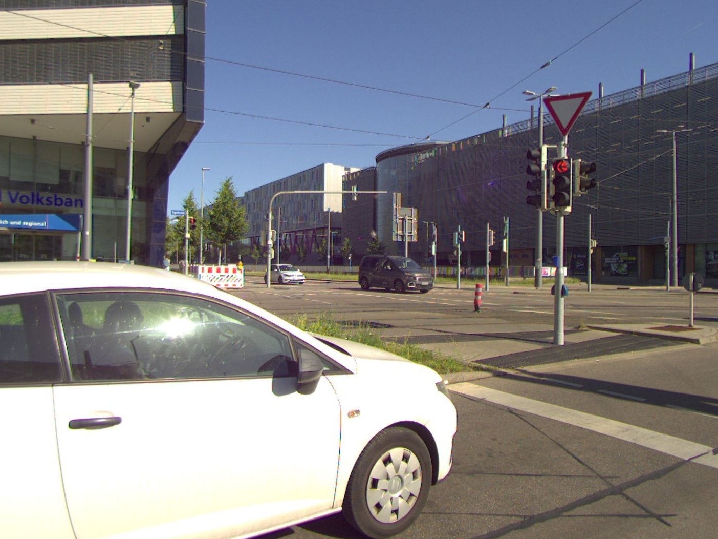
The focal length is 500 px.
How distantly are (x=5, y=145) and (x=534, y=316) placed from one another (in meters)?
30.8

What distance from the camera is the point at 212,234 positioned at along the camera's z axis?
34654mm

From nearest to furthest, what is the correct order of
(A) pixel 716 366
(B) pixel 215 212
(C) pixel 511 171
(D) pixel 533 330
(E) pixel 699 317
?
1. (A) pixel 716 366
2. (D) pixel 533 330
3. (E) pixel 699 317
4. (B) pixel 215 212
5. (C) pixel 511 171

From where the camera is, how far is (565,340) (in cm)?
934

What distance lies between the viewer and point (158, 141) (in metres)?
30.6

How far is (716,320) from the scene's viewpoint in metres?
13.3

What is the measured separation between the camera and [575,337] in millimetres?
9804

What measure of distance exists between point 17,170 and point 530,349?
3167 centimetres

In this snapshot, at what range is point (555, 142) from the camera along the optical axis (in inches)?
372

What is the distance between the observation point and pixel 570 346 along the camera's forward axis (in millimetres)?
8705

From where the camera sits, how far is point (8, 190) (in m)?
28.2

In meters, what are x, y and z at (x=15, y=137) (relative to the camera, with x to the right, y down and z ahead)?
(-20.78, -7.67, 28.60)

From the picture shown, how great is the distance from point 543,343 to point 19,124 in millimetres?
29229

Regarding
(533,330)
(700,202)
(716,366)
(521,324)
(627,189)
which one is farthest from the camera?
(627,189)

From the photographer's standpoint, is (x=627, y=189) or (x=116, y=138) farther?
(x=627, y=189)

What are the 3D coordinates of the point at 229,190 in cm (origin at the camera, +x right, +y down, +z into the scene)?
(-950, -555, 3586)

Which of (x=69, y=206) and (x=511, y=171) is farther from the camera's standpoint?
(x=511, y=171)

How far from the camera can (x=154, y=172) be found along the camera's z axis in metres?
30.0

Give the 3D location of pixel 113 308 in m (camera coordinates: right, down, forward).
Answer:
(-1.19, 0.18, 2.36)

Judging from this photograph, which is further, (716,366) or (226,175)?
(226,175)

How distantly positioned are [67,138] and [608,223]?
63165 mm

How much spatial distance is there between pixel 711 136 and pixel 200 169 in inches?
2223

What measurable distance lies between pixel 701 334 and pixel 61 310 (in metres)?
11.4
